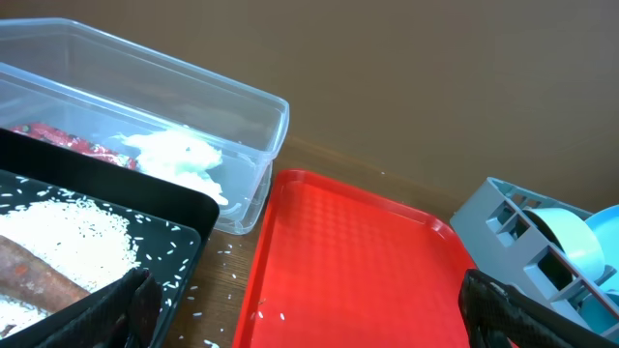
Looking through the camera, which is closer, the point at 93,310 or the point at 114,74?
the point at 93,310

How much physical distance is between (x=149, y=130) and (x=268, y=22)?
1.088 feet

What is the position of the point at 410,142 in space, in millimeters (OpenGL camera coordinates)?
(200, 64, -624)

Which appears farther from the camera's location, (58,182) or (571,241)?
(571,241)

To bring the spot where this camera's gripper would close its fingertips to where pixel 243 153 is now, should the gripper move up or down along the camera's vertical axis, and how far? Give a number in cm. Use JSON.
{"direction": "up", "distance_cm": 5.4}

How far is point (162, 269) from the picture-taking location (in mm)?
272

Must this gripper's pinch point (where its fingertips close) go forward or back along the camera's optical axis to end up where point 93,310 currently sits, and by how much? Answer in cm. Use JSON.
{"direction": "back", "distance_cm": 2.7}

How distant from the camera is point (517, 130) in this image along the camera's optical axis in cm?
60.6

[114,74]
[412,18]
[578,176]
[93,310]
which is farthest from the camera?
[578,176]

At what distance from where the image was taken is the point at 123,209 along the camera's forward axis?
31.1cm

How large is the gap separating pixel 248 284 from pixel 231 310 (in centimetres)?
2.6

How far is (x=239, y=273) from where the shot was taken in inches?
11.90

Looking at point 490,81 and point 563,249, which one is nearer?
point 563,249

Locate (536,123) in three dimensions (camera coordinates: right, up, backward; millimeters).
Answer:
(436, 100, -599)

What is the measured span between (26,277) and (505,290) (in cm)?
27.6

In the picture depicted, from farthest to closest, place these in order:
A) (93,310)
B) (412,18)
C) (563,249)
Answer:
(412,18) → (563,249) → (93,310)

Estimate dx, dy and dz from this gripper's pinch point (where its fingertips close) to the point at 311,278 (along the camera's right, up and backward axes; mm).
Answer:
(3, -75, -231)

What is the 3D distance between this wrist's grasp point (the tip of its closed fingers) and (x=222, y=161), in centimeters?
22.7

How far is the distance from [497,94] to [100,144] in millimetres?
629

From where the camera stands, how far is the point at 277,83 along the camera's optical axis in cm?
57.3

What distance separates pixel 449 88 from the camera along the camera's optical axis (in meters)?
0.571

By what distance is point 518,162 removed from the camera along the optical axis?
0.641 metres

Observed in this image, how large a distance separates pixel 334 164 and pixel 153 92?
31.3 cm

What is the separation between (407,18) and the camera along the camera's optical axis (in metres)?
0.517

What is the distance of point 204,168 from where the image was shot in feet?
1.045

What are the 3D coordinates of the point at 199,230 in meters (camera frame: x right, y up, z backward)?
(-0.113, -0.057, -0.320)

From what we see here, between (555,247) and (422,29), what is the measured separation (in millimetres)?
381
